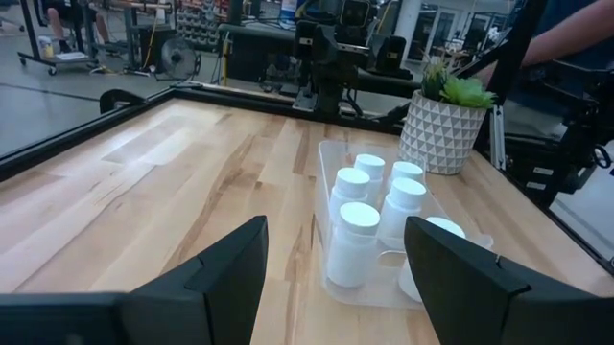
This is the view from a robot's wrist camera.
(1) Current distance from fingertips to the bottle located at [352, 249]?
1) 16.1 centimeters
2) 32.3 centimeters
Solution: 1)
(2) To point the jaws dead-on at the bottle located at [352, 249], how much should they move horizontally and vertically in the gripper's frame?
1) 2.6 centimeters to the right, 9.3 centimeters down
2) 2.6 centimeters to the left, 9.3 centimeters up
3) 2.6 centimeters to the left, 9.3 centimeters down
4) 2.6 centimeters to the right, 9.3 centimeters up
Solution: 1)
